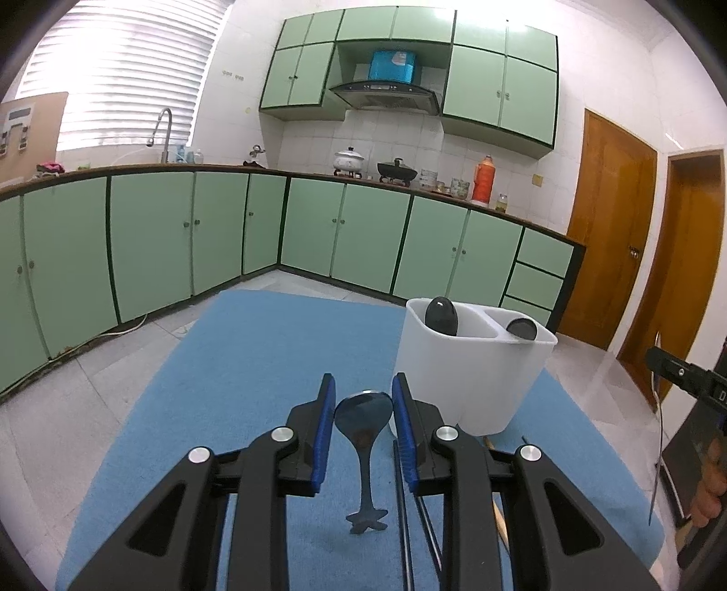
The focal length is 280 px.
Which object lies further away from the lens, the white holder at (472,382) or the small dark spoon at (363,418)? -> white holder
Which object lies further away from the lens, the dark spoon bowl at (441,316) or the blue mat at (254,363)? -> blue mat
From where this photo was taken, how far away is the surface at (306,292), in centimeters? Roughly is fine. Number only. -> 184
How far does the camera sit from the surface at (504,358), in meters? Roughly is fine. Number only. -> 0.21
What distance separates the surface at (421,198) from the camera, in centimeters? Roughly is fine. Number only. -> 161
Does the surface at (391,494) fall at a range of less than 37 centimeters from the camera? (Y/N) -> Y
